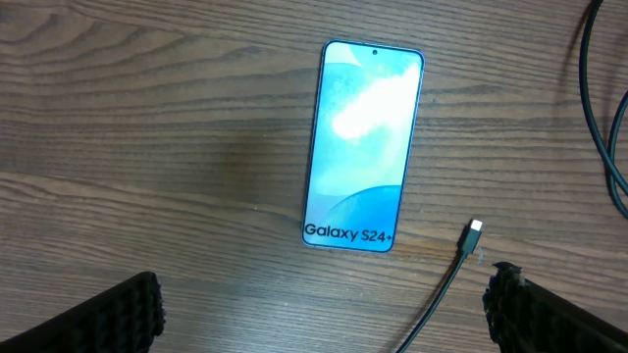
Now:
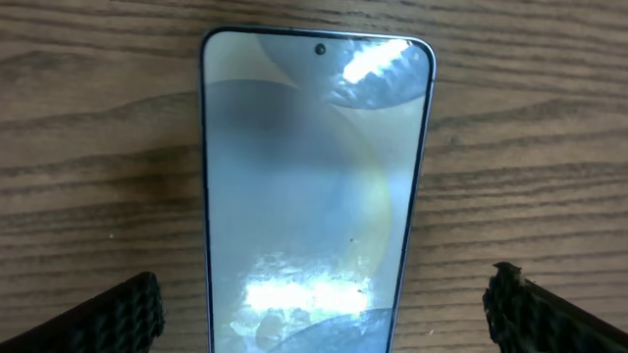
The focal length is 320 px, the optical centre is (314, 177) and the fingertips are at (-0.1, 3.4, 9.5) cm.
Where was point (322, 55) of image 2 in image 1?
[375, 55]
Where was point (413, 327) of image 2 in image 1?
[412, 206]
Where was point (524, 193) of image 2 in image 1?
[470, 132]
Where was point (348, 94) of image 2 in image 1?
[385, 73]
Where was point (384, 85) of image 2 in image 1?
[402, 70]
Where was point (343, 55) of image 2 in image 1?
[385, 55]
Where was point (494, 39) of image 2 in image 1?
[452, 54]
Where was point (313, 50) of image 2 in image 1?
[371, 52]
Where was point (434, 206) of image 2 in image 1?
[424, 134]
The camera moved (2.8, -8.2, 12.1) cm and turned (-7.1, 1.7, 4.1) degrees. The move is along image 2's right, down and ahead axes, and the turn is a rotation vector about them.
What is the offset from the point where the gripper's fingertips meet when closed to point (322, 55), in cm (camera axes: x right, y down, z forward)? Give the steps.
Same point in image 1: (375, 55)
Lens distortion: small
With the camera's turn undone = (375, 55) rotated by (7.1, -1.7, -4.1) degrees = (358, 4)
Disparity in y = 4 - 55 = -51 px
Pixels from centre = 4 - 177 = -173 px
Depth = (focal length * move down - pixels from centre * move ahead) / disparity = (320 * (-8.2) - (-173) * 12.1) / (-51) = (-2624 - (-2093.3)) / (-51) = -530.7 / (-51) = 10.4 cm
Right of the camera = (x - centre x) * depth / focal length = (322 - 314) * 10.4 / 320 = 0.3 cm
Down from the camera = (y - centre y) * depth / focal length = (55 - 177) * 10.4 / 320 = -4.0 cm
Offset = (right, down, depth) - fingertips = (0.3, -4.0, 10.4) - (-0.1, 3.4, 9.5) = (0.4, -7.4, 0.9) cm
Would the fingertips close on that exact spot? no
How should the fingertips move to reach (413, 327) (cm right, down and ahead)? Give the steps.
Same point in image 1: (412, 206)
Lens distortion: small
With the camera's turn undone = (412, 206) rotated by (7.1, -1.7, -4.1) degrees = (402, 160)
Disparity in y = 160 - 327 = -167 px
Pixels from centre = 160 - 177 = -17 px
Depth = (focal length * move down - pixels from centre * move ahead) / disparity = (320 * (-8.2) - (-17) * 12.1) / (-167) = (-2624 - (-205.7)) / (-167) = -2418.3 / (-167) = 14.5 cm
Right of the camera = (x - centre x) * depth / focal length = (413 - 314) * 14.5 / 320 = 4.5 cm
Down from the camera = (y - centre y) * depth / focal length = (327 - 177) * 14.5 / 320 = 6.8 cm
Offset = (right, down, depth) - fingertips = (4.5, 6.8, 14.5) - (-0.1, 3.4, 9.5) = (4.6, 3.4, 5.0) cm
Would the fingertips close on that exact spot? no
